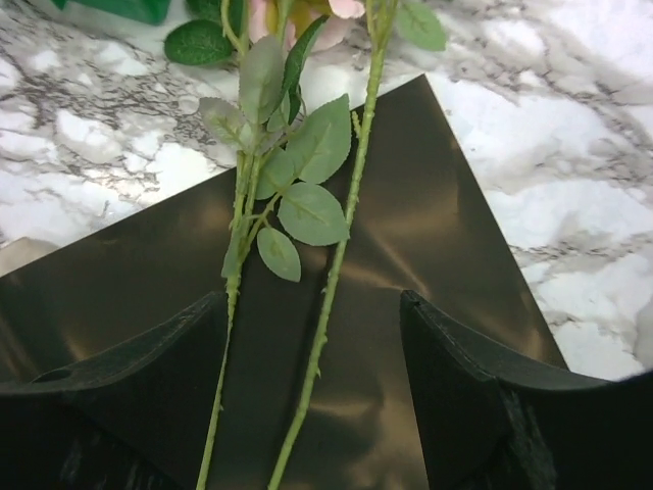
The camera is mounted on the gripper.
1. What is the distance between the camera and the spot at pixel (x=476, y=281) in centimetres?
24.6 cm.
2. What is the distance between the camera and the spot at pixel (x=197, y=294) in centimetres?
22.9 cm.
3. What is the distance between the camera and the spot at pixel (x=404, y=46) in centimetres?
24.6 cm.
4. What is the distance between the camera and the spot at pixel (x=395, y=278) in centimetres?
24.0 cm.
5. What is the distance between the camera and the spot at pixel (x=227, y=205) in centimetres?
22.8 cm.
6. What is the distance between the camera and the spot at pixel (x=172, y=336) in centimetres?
10.0 cm.
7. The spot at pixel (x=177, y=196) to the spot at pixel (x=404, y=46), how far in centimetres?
Estimated: 16.4 cm.
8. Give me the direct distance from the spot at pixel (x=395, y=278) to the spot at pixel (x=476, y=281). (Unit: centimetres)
Close to 5.2 cm.
